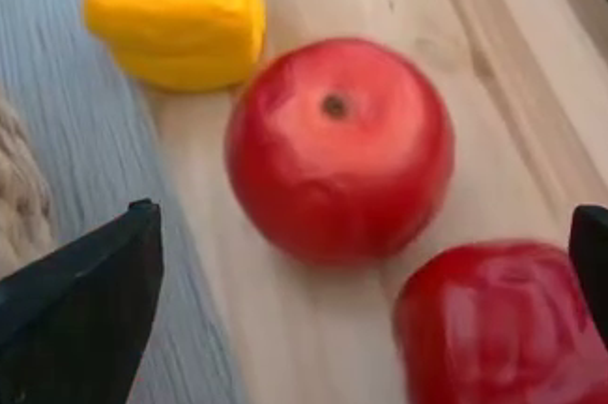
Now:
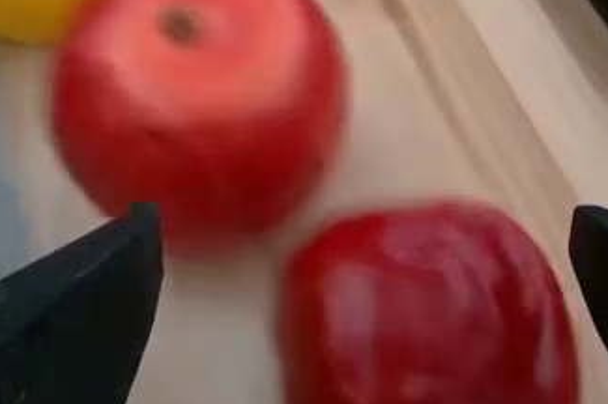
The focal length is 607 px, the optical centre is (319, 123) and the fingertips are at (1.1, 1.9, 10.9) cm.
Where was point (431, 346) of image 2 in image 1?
[521, 350]
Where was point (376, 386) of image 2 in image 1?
[481, 380]
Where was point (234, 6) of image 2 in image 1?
[372, 89]
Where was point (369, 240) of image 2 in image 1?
[471, 267]
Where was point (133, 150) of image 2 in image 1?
[298, 198]
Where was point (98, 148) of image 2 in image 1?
[273, 197]
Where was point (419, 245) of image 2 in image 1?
[510, 272]
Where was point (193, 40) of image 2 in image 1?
[342, 115]
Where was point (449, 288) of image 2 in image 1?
[533, 305]
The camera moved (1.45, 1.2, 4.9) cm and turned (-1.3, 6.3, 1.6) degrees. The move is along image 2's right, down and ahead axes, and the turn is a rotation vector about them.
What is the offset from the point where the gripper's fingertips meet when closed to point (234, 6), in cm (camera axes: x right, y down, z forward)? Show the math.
Match in image 1: (372, 89)
Lens distortion: small
Without the rotation = (372, 89) rotated by (1.3, -6.3, -1.6) degrees = (304, 75)
Disparity in x = 304 - 234 = 70 px
Pixels from centre = 304 - 319 = -15 px
Depth = (focal length * move right - pixels from centre * move ahead) / disparity = (607 * 1.45 - (-15) * 4.9) / 70 = (880.15 - (-73.5)) / 70 = 953.65 / 70 = 13.6 cm
Right of the camera = (x - centre x) * depth / focal length = (234 - 319) * 13.6 / 607 = -1.9 cm
Down from the camera = (y - centre y) * depth / focal length = (6 - 123) * 13.6 / 607 = -2.6 cm
From the fingertips = (right, down, depth) - fingertips = (-1.9, -2.6, 13.6) - (1.1, 1.9, 10.9) = (-3.0, -4.5, 2.7) cm
Between the fingers? no
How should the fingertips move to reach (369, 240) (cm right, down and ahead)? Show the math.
Match in image 1: (471, 267)
Lens distortion: small
Without the rotation = (471, 267) rotated by (1.3, -6.3, -1.6) degrees = (405, 246)
Disparity in x = 405 - 369 = 36 px
Pixels from centre = 405 - 319 = 86 px
Depth = (focal length * move right - pixels from centre * move ahead) / disparity = (607 * 1.45 - 86 * 4.9) / 36 = (880.15 - 421.4) / 36 = 458.75 / 36 = 12.7 cm
Right of the camera = (x - centre x) * depth / focal length = (369 - 319) * 12.7 / 607 = 1.0 cm
Down from the camera = (y - centre y) * depth / focal length = (240 - 123) * 12.7 / 607 = 2.4 cm
From the fingertips = (right, down, depth) - fingertips = (1.0, 2.4, 12.7) - (1.1, 1.9, 10.9) = (-0.1, 0.5, 1.8) cm
Between the fingers? no
